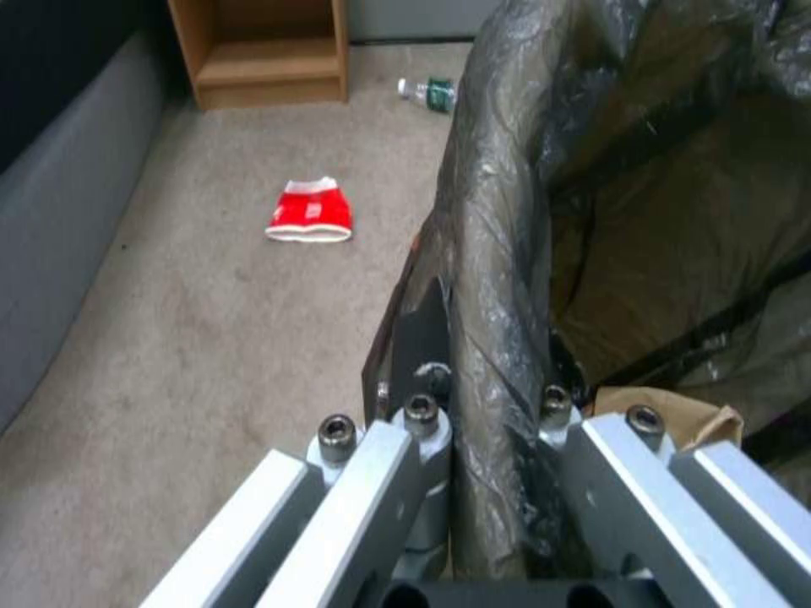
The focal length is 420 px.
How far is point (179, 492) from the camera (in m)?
0.504
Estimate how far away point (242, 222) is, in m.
0.802
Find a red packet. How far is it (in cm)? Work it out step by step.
Pixel: (311, 214)
Edges: (275, 209), (350, 209)
Size in the image = 350 - 275 = 75 px
Real size ≈ 14.3 cm
Depth = focal length × real size / size in the image = 420 × 14.3 / 75 = 80.1 cm
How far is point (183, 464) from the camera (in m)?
0.523
